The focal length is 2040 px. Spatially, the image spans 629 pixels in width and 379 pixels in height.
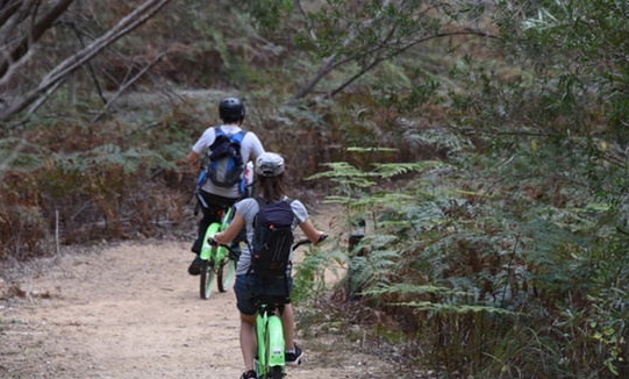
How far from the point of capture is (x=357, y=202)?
21297 millimetres

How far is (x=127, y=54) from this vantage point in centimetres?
4848

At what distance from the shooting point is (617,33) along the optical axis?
13.9 metres

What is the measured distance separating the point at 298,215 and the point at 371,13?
180 inches

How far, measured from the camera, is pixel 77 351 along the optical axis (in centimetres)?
1960

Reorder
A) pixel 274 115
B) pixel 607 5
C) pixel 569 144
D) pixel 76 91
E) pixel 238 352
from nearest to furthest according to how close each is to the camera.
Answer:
pixel 607 5 → pixel 569 144 → pixel 238 352 → pixel 274 115 → pixel 76 91

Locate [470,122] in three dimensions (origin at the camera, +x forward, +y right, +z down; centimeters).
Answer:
(1826, 139, -60)

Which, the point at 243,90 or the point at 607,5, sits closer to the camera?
the point at 607,5

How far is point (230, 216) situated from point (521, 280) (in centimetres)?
285

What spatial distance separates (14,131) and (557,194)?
1675 centimetres

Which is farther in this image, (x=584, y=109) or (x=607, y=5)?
(x=584, y=109)

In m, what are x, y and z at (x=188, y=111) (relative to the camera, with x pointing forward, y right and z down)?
(38.88, -2.39, -1.50)

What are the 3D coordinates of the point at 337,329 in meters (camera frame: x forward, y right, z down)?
(21.18, 0.24, 1.46)

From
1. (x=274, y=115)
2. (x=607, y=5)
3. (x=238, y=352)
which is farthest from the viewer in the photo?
(x=274, y=115)

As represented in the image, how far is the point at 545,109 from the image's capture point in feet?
53.8

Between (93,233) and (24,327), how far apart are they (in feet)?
34.2

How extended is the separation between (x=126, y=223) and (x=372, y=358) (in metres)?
14.1

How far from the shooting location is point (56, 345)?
19925mm

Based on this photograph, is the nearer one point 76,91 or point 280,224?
point 280,224

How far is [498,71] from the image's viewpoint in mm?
38238

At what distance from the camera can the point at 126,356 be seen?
64.0ft

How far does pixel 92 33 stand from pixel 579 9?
98.3 ft

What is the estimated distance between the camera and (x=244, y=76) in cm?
4902
